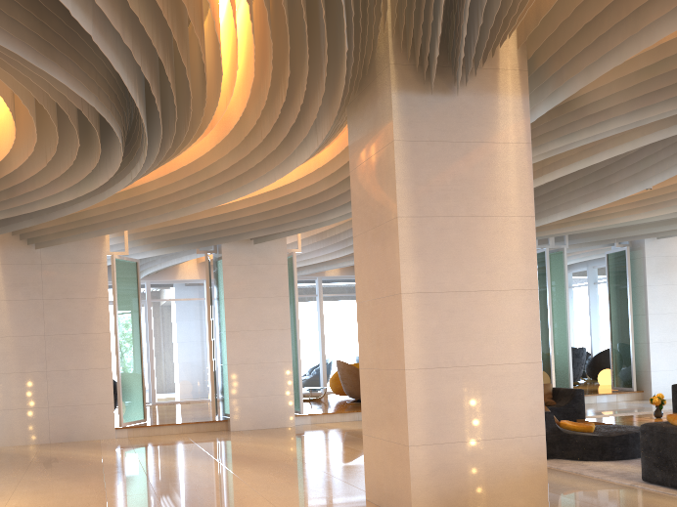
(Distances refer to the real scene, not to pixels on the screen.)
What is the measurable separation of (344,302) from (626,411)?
10406 mm

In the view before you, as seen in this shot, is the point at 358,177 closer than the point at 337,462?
Yes

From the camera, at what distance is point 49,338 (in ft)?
51.2

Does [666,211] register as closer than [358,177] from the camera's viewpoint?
No

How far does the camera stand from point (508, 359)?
7264 millimetres

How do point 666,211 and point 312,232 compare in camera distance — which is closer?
point 666,211

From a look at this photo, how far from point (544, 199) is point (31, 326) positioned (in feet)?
30.4

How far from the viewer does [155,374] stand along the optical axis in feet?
76.2

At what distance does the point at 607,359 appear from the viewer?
22734 mm

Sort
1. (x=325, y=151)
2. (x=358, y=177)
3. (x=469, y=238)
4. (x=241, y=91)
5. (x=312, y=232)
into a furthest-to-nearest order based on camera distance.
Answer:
1. (x=312, y=232)
2. (x=325, y=151)
3. (x=241, y=91)
4. (x=358, y=177)
5. (x=469, y=238)

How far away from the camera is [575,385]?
22195mm

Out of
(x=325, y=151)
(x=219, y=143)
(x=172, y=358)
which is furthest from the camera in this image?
(x=172, y=358)

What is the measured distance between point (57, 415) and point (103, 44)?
1101cm

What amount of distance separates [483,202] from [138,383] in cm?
1096

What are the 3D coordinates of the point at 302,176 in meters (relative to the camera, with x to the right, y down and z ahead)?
(-0.51, -1.08, 12.51)

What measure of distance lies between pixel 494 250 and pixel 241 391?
383 inches

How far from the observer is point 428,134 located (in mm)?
7296

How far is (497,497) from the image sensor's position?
279 inches

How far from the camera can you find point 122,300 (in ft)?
53.7

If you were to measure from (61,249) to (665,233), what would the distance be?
12.2m

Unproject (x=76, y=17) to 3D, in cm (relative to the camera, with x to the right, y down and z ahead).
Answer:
(-157, -141, 541)

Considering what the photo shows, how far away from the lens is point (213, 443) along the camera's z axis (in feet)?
45.5

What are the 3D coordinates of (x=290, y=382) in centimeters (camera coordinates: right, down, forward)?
(-93, 246, 1643)
